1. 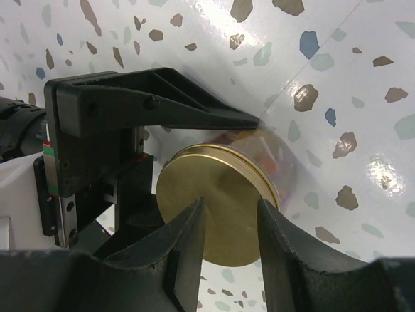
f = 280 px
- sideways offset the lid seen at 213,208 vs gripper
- left by 10 mm
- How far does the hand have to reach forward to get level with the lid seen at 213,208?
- approximately 9 mm
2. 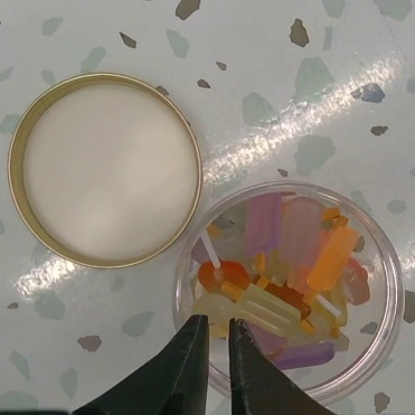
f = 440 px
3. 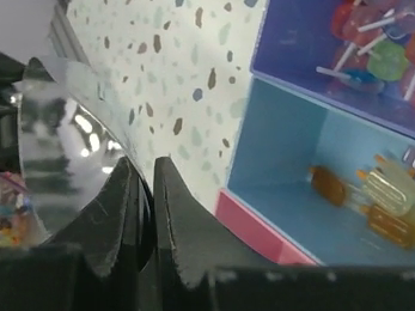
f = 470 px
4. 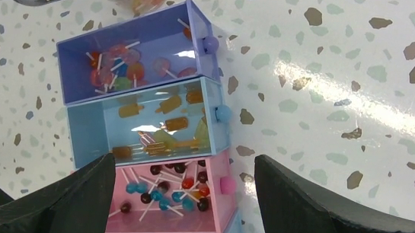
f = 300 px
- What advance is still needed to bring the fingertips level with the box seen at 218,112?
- approximately 125 mm
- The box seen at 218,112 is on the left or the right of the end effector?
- right
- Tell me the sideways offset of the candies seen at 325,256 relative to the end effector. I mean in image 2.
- right by 41 mm
